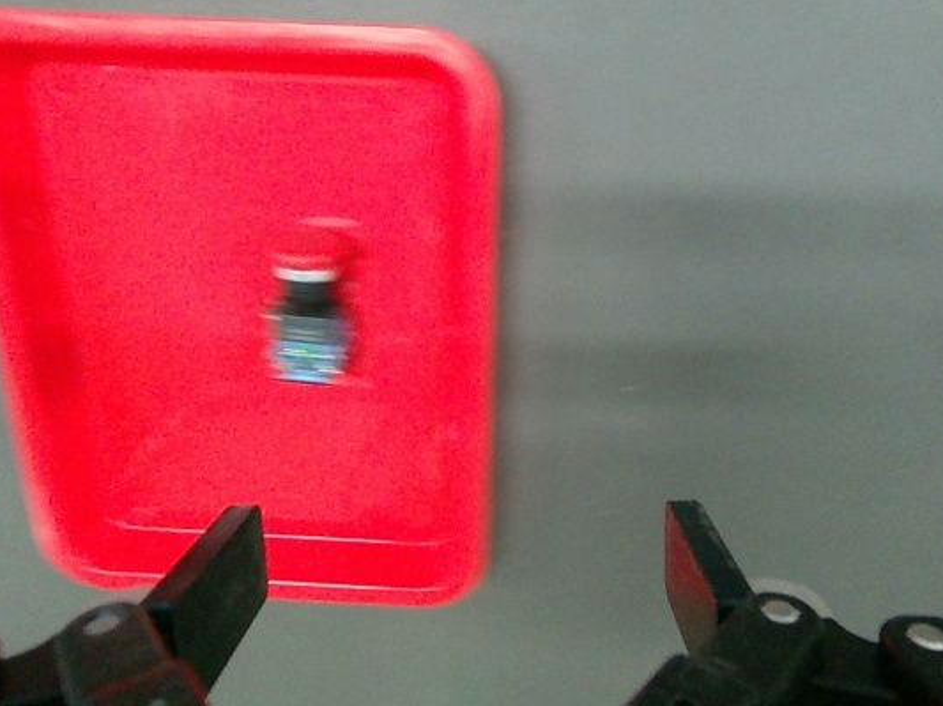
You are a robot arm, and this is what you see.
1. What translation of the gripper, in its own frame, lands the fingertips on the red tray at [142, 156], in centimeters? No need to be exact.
left by 19 cm, then up by 11 cm, then forward by 21 cm
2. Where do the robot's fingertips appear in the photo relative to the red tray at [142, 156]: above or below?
below
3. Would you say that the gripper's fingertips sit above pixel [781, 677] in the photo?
yes
